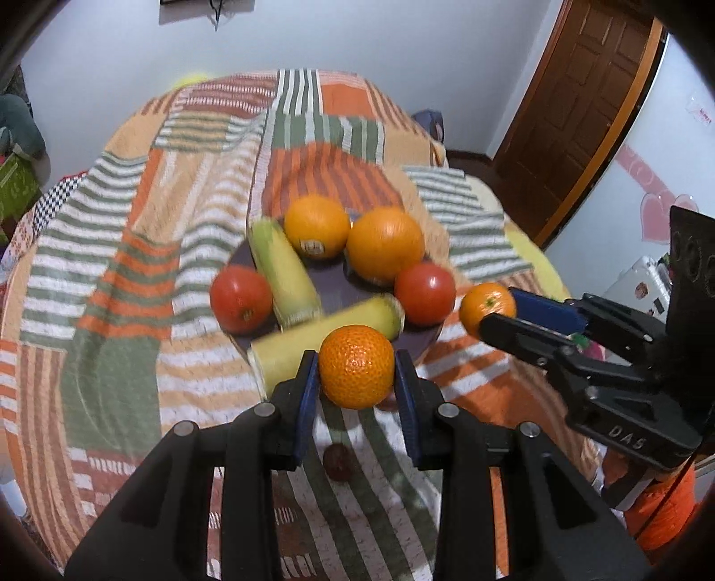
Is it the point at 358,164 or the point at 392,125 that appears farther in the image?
the point at 392,125

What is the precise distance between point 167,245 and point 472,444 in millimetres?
304

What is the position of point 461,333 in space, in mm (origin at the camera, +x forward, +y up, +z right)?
(230, -40, 92)

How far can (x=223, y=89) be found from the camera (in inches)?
15.21

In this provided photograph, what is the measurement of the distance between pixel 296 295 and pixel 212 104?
431mm

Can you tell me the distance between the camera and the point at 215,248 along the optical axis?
227 millimetres

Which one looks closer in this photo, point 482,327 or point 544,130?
point 482,327

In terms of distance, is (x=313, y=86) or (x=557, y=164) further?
(x=557, y=164)

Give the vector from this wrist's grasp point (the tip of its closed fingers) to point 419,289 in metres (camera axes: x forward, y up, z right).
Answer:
(0.061, 0.034, 0.044)

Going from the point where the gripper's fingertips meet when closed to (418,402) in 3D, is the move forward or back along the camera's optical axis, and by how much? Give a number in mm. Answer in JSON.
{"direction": "back", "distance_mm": 49}

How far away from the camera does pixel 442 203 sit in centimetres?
35.5

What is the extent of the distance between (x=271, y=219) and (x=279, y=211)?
5.8 centimetres

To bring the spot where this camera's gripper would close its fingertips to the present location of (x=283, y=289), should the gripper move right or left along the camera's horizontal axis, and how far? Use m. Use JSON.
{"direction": "left", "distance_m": 0.053}

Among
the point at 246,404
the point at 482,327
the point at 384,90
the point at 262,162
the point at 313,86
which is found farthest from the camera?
the point at 384,90

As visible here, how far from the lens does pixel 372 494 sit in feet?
0.439

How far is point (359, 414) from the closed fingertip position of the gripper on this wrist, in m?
0.070

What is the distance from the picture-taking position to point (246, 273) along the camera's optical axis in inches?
6.93

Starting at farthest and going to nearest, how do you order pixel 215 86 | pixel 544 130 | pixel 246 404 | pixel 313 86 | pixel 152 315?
pixel 544 130 > pixel 313 86 > pixel 215 86 > pixel 152 315 > pixel 246 404

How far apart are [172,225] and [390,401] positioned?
0.286 meters

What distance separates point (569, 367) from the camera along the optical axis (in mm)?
88

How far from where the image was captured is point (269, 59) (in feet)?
2.799

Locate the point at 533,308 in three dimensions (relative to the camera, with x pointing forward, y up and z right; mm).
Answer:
(141, -12, 105)

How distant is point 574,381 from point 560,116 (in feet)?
6.898

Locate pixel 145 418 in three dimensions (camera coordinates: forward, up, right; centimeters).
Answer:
(13.4, -9.2, -15.1)

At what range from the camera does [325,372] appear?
10.5 cm

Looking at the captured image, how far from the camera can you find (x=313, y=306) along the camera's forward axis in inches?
7.40

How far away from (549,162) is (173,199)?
2.123 metres
